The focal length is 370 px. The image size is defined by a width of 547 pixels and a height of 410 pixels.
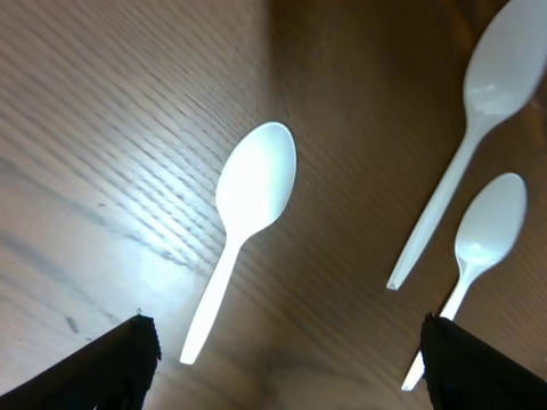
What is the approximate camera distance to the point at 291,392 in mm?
268

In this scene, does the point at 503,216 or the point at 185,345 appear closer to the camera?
the point at 503,216

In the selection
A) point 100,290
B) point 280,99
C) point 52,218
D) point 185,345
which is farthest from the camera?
point 185,345

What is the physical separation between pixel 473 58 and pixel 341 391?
0.766 feet

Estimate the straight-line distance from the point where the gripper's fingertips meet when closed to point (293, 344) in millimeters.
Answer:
164

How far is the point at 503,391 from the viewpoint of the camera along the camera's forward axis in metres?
0.06

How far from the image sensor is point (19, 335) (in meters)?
0.23

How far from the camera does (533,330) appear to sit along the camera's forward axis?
25.1cm

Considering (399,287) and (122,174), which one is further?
(399,287)

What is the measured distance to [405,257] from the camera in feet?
0.72

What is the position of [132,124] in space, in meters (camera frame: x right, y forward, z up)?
(-0.068, 0.180, 0.039)

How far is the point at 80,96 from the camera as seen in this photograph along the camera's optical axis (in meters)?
0.17

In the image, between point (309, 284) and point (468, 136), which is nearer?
point (468, 136)

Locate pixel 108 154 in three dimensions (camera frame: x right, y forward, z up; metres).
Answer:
(-0.082, 0.186, 0.025)

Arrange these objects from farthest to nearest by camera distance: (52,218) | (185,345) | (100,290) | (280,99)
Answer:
1. (185,345)
2. (100,290)
3. (52,218)
4. (280,99)

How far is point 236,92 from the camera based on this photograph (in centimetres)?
17.5

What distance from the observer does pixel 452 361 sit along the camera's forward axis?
0.255 feet

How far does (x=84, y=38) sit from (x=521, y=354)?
1.099ft

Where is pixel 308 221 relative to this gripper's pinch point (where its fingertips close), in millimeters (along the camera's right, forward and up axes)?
(17, 112, 25)

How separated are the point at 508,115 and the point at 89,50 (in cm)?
20.4

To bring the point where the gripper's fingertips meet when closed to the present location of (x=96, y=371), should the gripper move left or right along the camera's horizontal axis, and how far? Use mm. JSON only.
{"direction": "left", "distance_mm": 36}

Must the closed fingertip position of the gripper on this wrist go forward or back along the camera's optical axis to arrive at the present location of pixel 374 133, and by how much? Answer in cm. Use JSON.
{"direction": "forward", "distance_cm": 9.1}

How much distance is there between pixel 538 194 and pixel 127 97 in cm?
22.6

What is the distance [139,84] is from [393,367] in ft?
0.80

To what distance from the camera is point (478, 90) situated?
0.580ft

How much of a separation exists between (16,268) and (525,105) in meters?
0.29

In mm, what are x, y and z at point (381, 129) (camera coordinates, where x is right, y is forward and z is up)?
(55, 185, 38)
